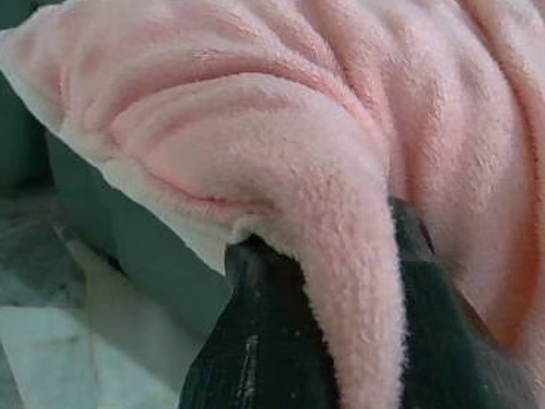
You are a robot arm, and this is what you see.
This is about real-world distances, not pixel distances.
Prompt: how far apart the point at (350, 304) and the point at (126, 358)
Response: Around 105.8 cm

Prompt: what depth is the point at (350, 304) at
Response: Around 6.1 cm

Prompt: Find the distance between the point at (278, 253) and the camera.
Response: Around 7.3 cm

